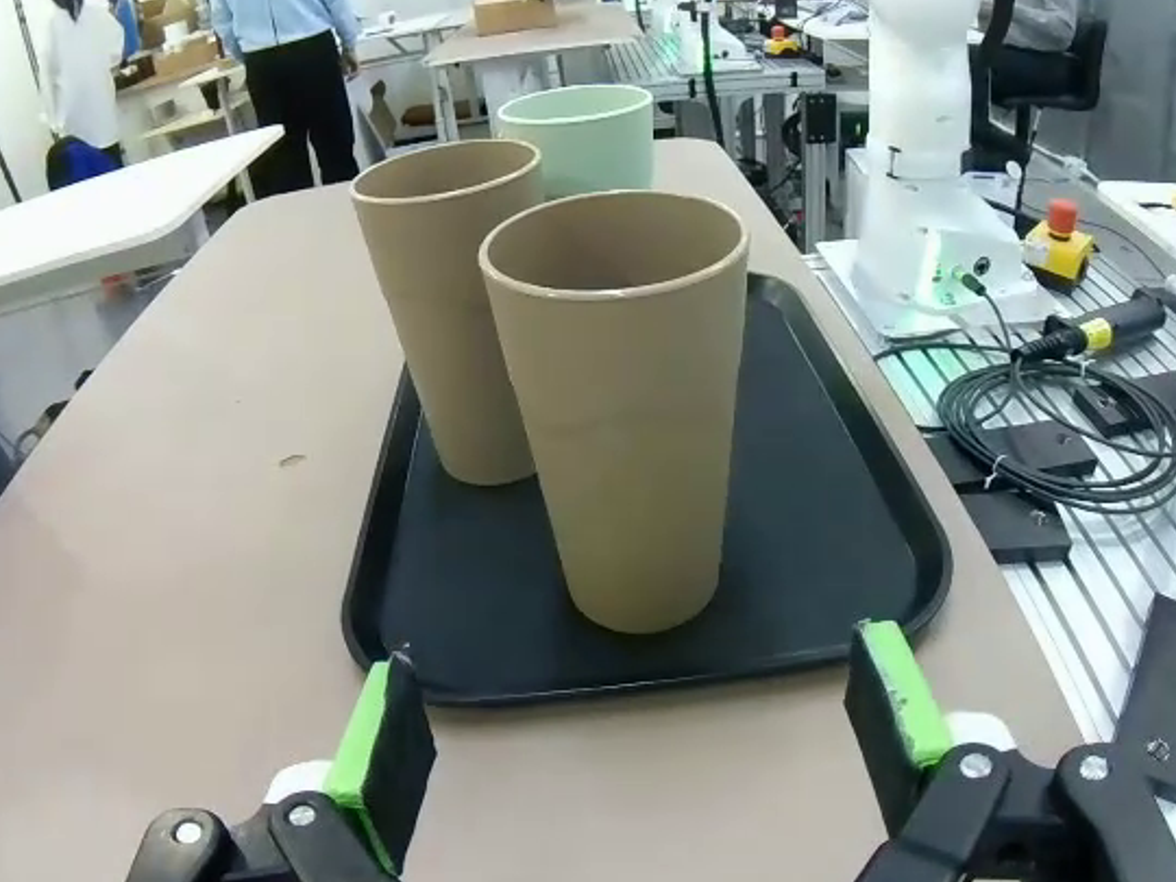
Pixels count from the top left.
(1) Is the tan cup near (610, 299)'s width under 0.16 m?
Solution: yes
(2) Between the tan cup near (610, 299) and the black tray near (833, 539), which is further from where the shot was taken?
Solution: the black tray
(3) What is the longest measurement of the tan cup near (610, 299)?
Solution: roughly 17.1 cm
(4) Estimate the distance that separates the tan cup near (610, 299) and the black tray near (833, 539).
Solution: roughly 19.3 cm
